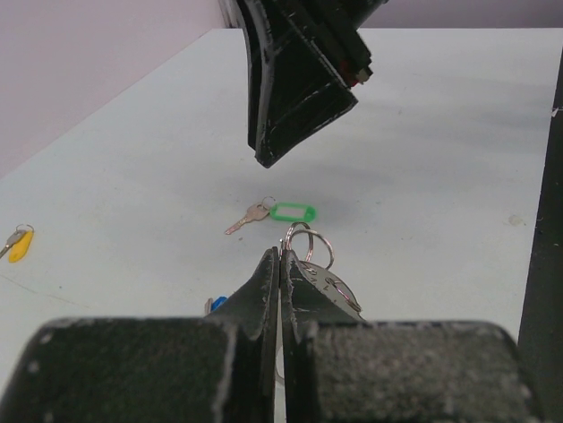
Give me the range from the camera to the surface at <333, 43>.
Options: 34.2 cm | 20.8 cm
20.8 cm
dist the surface at <490, 72> to the surface at <350, 273>?
Options: 38.0 cm | 22.1 cm
38.0 cm
Verify: the surface at <140, 379> has smaller depth from the camera than the surface at <490, 72>.
Options: Yes | No
Yes
The surface at <392, 43> and the surface at <72, 313>: which is further from the camera?
Options: the surface at <72, 313> | the surface at <392, 43>
the surface at <392, 43>
is the surface at <350, 273> closer than 20 cm to the camera
Options: No | Yes
No
